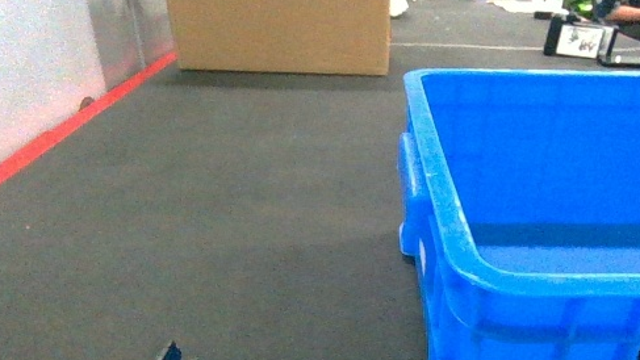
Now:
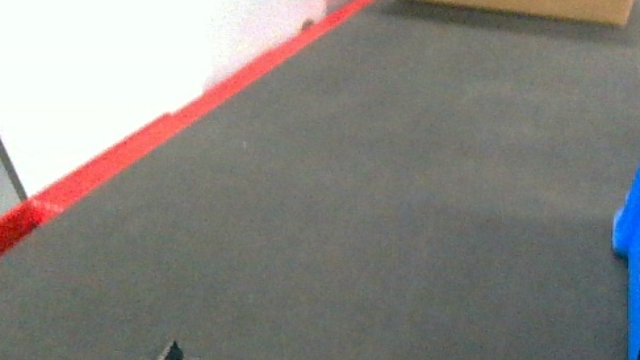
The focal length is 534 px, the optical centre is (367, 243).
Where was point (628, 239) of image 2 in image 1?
[411, 245]
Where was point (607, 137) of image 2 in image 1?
[386, 166]
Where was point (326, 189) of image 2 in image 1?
[127, 256]
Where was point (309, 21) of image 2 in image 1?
[88, 99]
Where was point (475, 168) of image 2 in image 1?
[274, 211]
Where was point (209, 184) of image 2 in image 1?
out of view
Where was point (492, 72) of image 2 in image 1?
[278, 126]
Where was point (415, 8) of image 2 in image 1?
[197, 77]
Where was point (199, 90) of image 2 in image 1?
out of view
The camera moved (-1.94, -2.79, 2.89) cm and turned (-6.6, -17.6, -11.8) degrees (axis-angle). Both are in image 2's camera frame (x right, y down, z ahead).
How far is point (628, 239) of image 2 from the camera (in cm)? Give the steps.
Match in image 1: (411, 245)
Lens distortion: small
With the camera's turn undone = (411, 245) rotated by (6.6, 17.6, 11.8) degrees = (591, 209)
Shift in x = 591 - 628 = -37 px
Pixels from centre = 591 - 367 = 224 px
Depth = (focal length × move right - pixels from centre × move ahead) / shift = (534 × (-1.94) - 224 × 2.89) / (-37) = (-1035.96 - 647.36) / (-37) = -1683.32 / (-37) = 45.5 cm
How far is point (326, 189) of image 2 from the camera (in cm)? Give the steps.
Match in image 1: (127, 256)
Lens distortion: small
With the camera's turn undone = (127, 256) rotated by (6.6, 17.6, 11.8) degrees = (311, 166)
Shift in y = 166 - 189 = -23 px
Pixels from centre = 166 - 243 = -77 px
Depth = (focal length × move down - pixels from centre × move ahead) / shift = (534 × (-2.79) - (-77) × 2.89) / (-23) = (-1489.86 - (-222.53)) / (-23) = -1267.33 / (-23) = 55.1 cm
